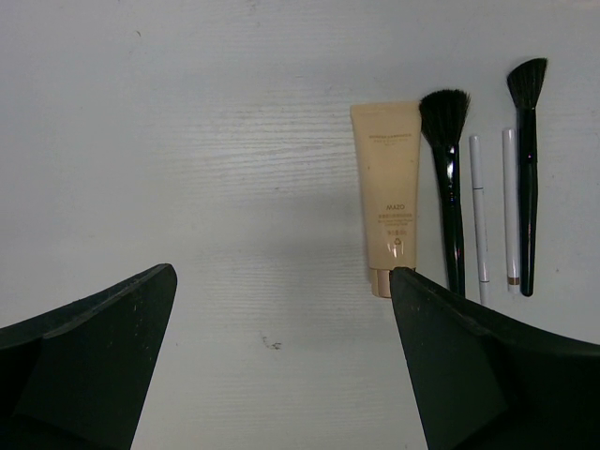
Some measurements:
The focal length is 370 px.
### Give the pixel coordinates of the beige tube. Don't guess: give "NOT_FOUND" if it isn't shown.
[389, 197]

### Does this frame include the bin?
no

